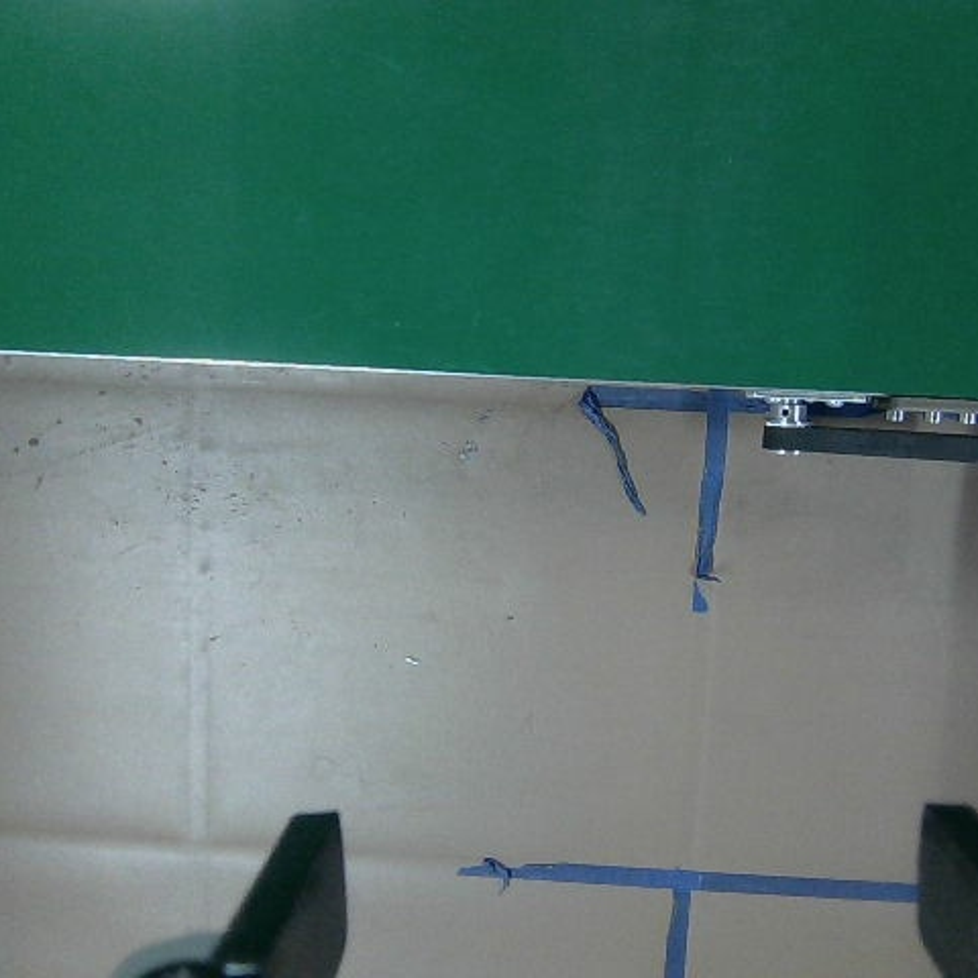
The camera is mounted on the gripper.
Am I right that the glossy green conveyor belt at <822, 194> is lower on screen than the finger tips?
no
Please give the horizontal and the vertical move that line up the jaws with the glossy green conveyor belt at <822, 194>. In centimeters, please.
9.1 centimeters right, then 14.8 centimeters up
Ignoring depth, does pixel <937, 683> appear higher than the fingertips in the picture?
yes
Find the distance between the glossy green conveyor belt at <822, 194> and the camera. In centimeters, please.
around 36.8 centimeters
